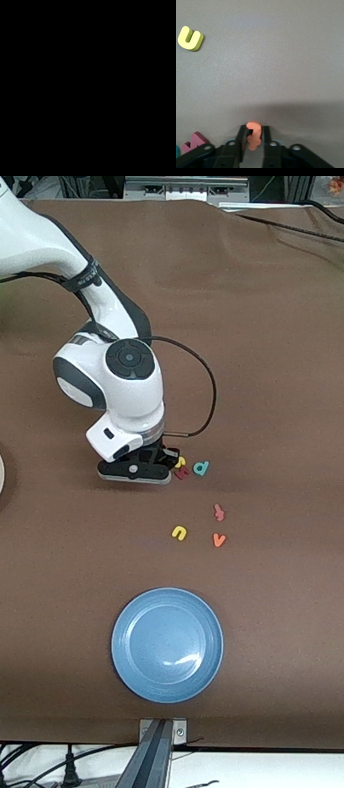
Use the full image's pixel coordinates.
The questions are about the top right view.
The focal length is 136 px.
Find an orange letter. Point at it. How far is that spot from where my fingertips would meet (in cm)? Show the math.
Where the fingertips would meet: at (255, 133), depth ~ 16.4 cm
Orange letter: at (253, 134), depth ~ 14.6 cm
Forward = object depth - fingertip depth = 14.6 - 16.4 = -1.8 cm
Right of the fingertips ~ -0.1 cm
Down from the fingertips ~ -0.5 cm
Distance = sqrt(forward**2 + right**2 + down**2) = sqrt((-1.8)**2 + (-0.1)**2 + (-0.5)**2) = 1.9 cm
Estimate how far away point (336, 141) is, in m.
0.155
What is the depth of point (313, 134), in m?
0.157
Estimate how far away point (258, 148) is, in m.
0.158
